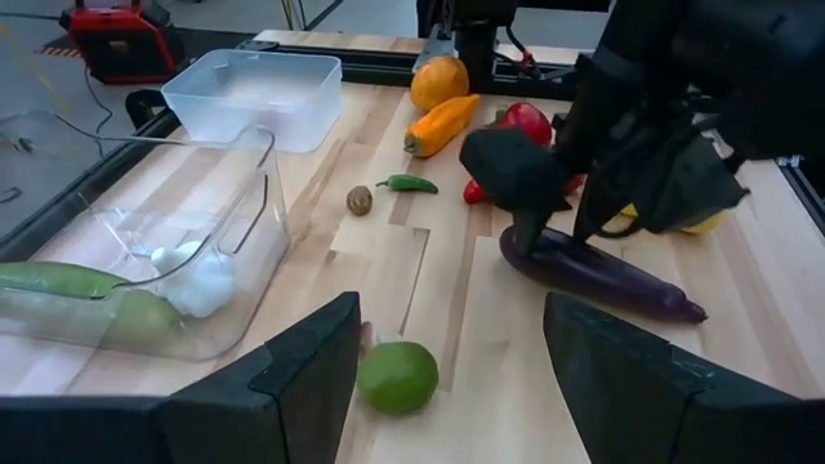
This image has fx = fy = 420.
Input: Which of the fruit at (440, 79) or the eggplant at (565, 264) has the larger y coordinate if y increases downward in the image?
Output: the eggplant
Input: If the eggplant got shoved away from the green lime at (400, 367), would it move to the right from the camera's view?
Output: yes
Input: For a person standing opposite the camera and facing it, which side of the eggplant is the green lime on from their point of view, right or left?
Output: right
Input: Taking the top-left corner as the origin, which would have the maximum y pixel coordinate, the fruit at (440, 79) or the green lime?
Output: the green lime
